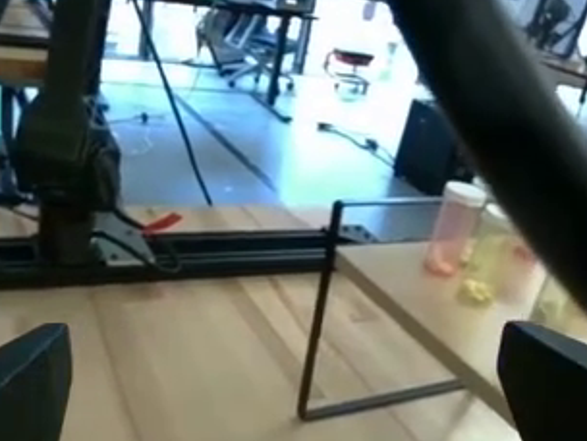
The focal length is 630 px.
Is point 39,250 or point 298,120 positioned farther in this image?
point 298,120

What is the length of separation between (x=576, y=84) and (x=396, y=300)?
3.237 m

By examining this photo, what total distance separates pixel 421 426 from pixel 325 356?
0.107 meters

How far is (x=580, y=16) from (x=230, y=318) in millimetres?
3897

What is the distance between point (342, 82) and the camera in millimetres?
5208

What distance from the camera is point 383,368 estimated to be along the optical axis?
582 millimetres

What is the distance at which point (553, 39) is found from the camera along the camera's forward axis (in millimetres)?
3779

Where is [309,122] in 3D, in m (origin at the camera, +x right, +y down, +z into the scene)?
(0.107, -0.696, 4.555)

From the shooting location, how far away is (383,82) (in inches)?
206.94

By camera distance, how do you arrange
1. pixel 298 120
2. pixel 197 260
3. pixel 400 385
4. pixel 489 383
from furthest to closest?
pixel 298 120
pixel 197 260
pixel 400 385
pixel 489 383

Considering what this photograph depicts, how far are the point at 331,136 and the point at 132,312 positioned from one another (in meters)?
3.865

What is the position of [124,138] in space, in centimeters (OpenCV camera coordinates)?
(-96.4, -46.5, 351.2)

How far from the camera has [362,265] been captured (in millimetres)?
435

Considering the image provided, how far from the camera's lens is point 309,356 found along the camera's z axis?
47.4 centimetres

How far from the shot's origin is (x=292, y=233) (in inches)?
30.36

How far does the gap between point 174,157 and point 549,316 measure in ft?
10.259

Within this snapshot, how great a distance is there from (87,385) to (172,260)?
0.649 feet

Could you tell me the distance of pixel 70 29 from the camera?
523mm

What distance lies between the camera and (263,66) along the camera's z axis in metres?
5.003

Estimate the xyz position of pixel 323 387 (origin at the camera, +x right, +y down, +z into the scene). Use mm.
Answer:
(25, 143, 534)

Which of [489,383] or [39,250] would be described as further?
[39,250]

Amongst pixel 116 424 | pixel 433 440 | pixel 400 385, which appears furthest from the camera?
pixel 400 385

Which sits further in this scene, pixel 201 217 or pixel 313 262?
pixel 201 217
